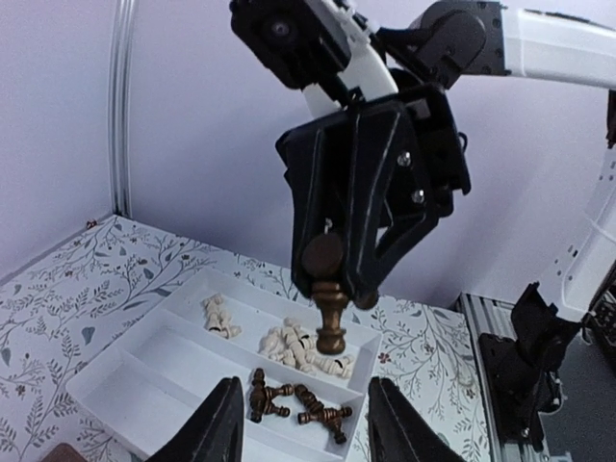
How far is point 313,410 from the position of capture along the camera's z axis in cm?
30.2

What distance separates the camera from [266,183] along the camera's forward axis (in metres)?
0.562

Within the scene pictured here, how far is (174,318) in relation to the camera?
0.367m

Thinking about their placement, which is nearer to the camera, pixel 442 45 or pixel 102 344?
pixel 442 45

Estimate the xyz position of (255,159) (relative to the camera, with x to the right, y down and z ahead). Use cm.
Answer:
(-8.5, -11.5, 55.1)

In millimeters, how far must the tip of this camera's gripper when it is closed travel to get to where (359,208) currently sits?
66

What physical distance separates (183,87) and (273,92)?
17.7cm

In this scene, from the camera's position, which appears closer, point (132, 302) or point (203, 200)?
point (132, 302)

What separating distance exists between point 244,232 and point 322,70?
1.635 feet

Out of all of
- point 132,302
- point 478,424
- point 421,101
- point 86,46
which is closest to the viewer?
point 421,101

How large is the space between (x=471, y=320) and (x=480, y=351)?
76mm

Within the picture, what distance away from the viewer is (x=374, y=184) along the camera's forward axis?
0.120 metres

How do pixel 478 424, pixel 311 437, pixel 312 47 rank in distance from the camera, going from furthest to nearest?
pixel 478 424
pixel 311 437
pixel 312 47

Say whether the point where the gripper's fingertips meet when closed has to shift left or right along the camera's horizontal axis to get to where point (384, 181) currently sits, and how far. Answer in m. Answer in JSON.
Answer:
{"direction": "right", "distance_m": 0.030}

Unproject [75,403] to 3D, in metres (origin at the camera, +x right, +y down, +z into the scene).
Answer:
(-0.239, 0.184, 0.249)

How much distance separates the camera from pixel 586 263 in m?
0.254

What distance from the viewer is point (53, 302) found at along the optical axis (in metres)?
0.360

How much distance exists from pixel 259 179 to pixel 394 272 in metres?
0.293

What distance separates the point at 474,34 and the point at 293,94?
352 mm

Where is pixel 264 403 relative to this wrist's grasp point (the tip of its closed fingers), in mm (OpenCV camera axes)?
(-43, 130, 209)

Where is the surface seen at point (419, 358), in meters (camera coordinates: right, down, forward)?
(0.155, 0.180, 0.406)

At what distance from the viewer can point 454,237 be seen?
525 millimetres

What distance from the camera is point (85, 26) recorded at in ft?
1.353

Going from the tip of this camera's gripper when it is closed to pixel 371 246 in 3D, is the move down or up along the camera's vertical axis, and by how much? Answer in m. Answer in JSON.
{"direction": "up", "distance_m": 0.045}

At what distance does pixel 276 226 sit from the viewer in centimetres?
58.9

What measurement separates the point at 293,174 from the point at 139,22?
0.600 meters

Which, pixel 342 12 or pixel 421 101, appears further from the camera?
pixel 421 101
